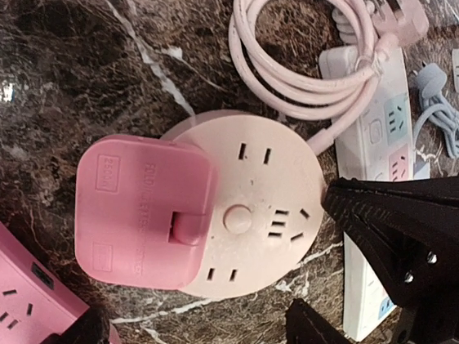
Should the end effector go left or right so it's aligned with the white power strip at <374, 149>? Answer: Right
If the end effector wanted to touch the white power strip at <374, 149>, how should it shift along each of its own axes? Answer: Right by 12.5 centimeters, then up by 3.1 centimeters, then forward by 9.8 centimeters
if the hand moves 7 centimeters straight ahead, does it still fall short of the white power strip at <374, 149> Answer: Yes
